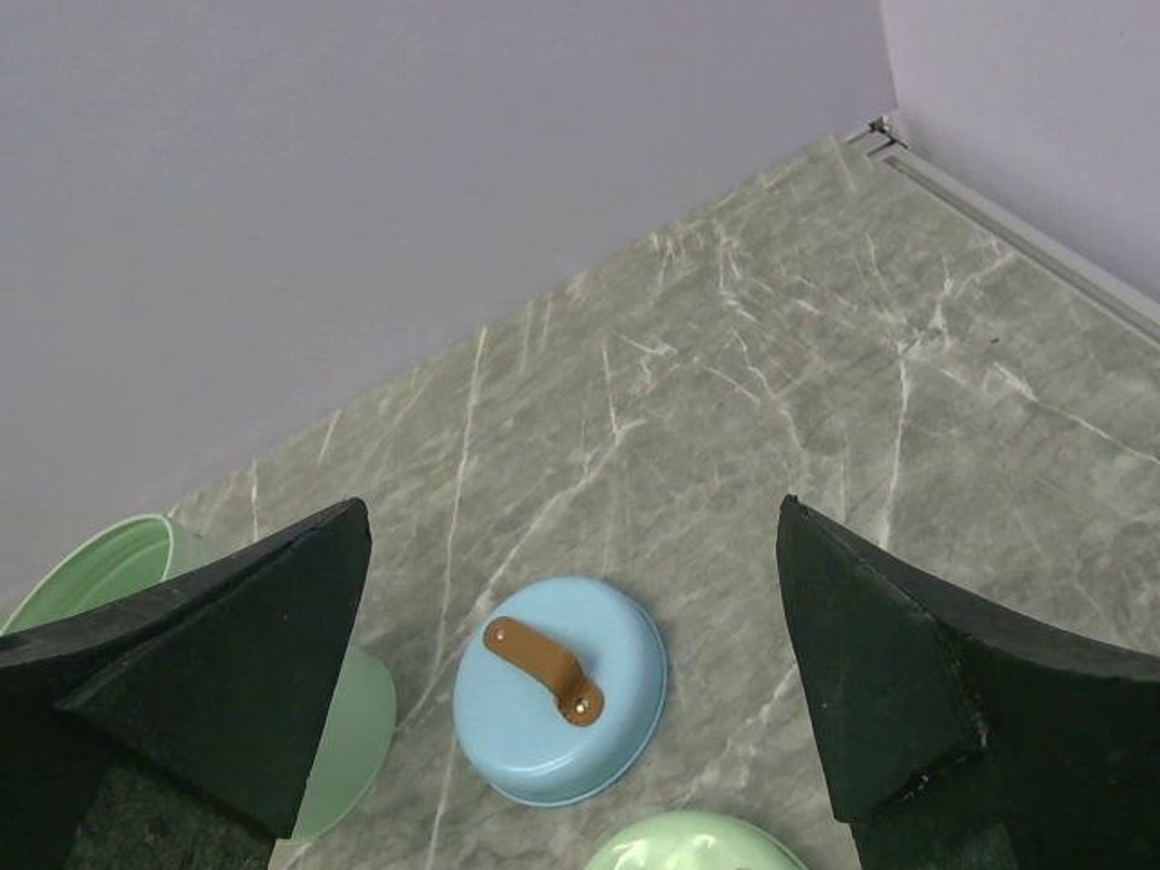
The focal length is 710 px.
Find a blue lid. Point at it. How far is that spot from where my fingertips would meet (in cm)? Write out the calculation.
Where the fingertips would meet: pixel (568, 519), depth ≈ 14.9 cm
Blue lid: pixel (541, 760), depth ≈ 31.3 cm
Forward = object depth − fingertip depth = 31.3 − 14.9 = 16.4 cm
Right of the fingertips ≈ -1.8 cm
Down from the fingertips ≈ 12.7 cm
Total distance = √(forward² + right² + down²) = √(16.4² + (-1.8)² + 12.7²) = 20.8 cm
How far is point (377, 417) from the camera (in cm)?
59.1
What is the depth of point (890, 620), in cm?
9.0
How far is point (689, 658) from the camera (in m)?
0.338
